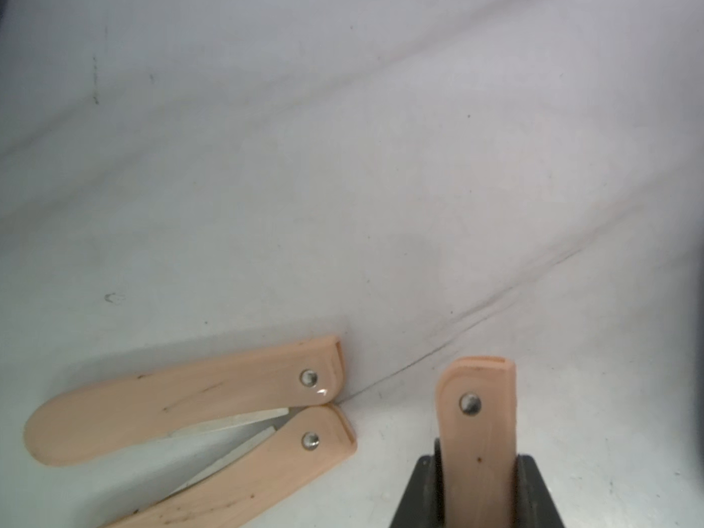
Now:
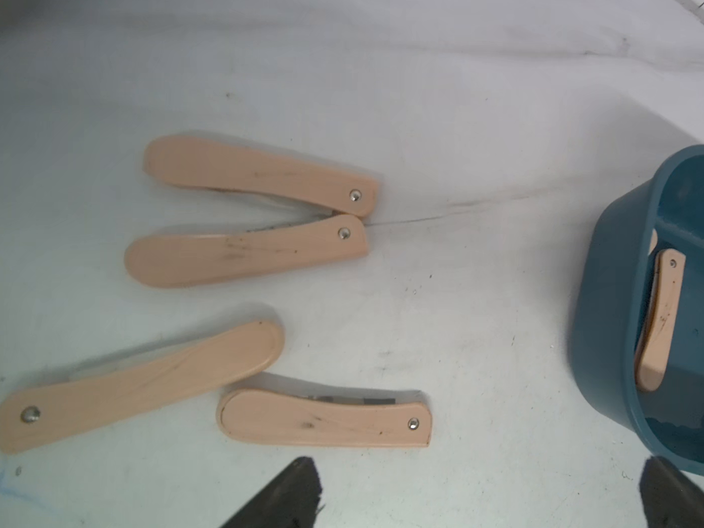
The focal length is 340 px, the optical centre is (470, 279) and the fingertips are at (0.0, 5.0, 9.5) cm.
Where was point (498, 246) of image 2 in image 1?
[551, 349]
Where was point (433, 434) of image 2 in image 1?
out of view
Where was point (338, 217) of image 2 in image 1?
[297, 418]
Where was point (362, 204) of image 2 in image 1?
[323, 383]
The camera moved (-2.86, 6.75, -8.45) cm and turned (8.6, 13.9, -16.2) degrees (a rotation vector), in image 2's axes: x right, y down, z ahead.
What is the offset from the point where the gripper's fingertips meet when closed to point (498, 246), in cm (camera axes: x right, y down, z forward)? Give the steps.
In image 1: (551, 349)
Lens distortion: small
With the camera's turn undone = (551, 349) rotated by (-8.6, -13.9, 16.2) degrees = (439, 411)
Parallax in y = 411 − 246 = 165 px
Pixels from centre = 411 − 279 = 132 px
Depth = (focal length × move down − pixels from centre × move ahead) / parallax = (340 × 6.75 − 132 × (-8.45)) / 165 = (2295 − (-1115.4)) / 165 = 3410.4 / 165 = 20.7 cm
Right of the camera = (x − centre x) × depth / focal length = (498 − 470) × 20.7 / 340 = 1.7 cm
Down from the camera = (y − centre y) × depth / focal length = (246 − 279) × 20.7 / 340 = -2.0 cm
From the fingertips = (right, down, depth) − fingertips = (1.7, -2.0, 20.7) − (0.0, 5.0, 9.5) = (1.7, -7.0, 11.2) cm
Between the fingers? no
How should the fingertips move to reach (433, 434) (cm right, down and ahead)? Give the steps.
In image 1: out of view, so can't triangulate
Estimated depth ≈ 19.0 cm
Right of the camera ≈ -2.1 cm
Down from the camera ≈ 8.1 cm
From the fingertips = (right, down, depth) − fingertips = (-2.1, 8.1, 19.0) − (0.0, 5.0, 9.5) = (-2.1, 3.1, 9.5) cm
Between the fingers? no
